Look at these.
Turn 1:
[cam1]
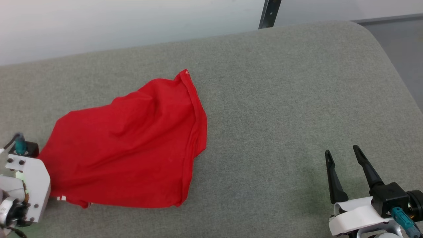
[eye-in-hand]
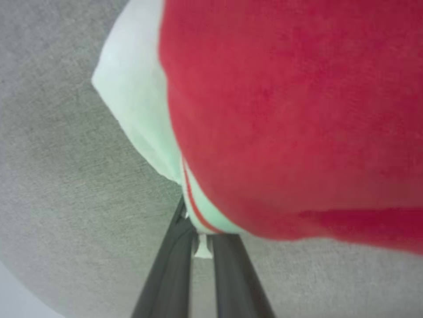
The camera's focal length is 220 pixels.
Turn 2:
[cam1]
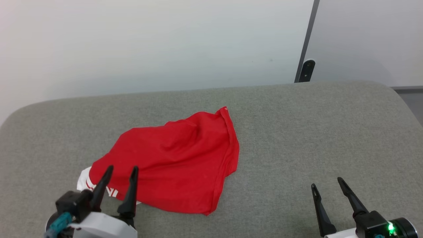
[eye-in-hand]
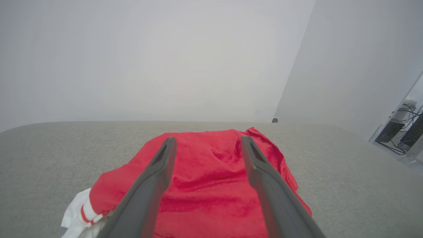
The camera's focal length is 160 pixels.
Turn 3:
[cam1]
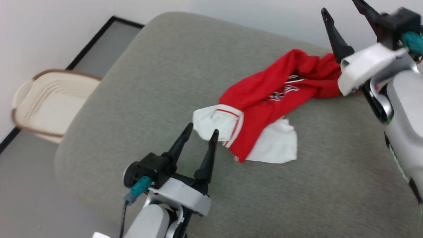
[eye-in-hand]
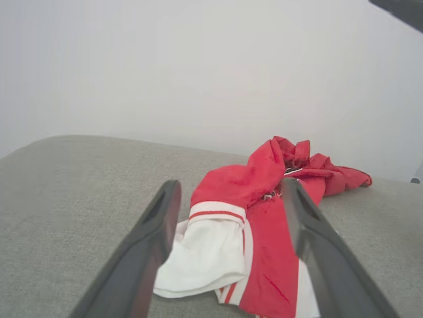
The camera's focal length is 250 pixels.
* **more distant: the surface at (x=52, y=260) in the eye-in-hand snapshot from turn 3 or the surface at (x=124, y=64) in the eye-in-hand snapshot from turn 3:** the surface at (x=124, y=64) in the eye-in-hand snapshot from turn 3
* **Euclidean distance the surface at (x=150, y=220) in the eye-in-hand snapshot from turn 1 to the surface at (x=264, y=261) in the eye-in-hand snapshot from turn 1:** 7.0 centimeters
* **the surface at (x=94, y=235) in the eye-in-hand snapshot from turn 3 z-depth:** 27.3 centimeters
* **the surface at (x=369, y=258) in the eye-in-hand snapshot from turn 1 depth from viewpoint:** 10.8 centimeters
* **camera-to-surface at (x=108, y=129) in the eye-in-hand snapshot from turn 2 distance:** 34.8 centimeters
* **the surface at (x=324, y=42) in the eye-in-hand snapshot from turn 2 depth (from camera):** 69.0 centimeters
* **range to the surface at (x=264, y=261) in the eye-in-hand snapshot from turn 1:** 12.6 centimeters
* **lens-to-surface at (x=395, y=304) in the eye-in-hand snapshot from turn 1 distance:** 12.0 centimeters
